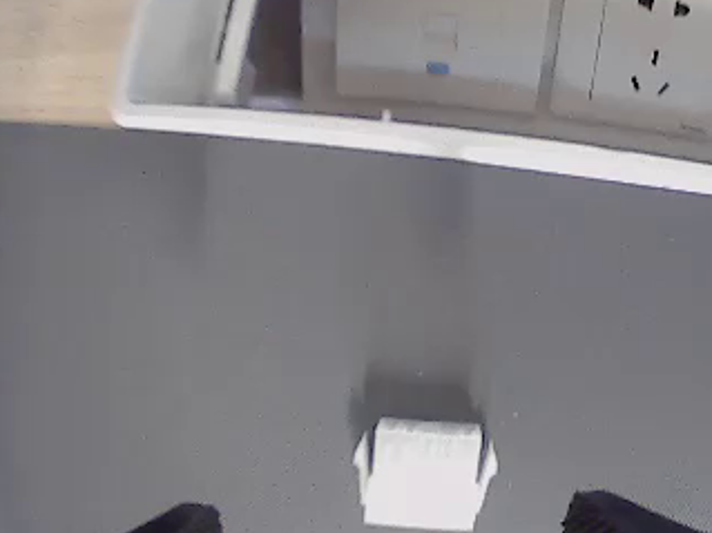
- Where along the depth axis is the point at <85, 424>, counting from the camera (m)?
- 0.150 meters
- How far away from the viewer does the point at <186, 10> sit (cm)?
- 15.3 centimeters
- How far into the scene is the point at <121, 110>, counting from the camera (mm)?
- 148 millimeters
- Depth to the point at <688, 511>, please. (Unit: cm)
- 12.7 centimeters
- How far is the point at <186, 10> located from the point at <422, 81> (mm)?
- 129 millimeters
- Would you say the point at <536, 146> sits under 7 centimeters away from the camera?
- no
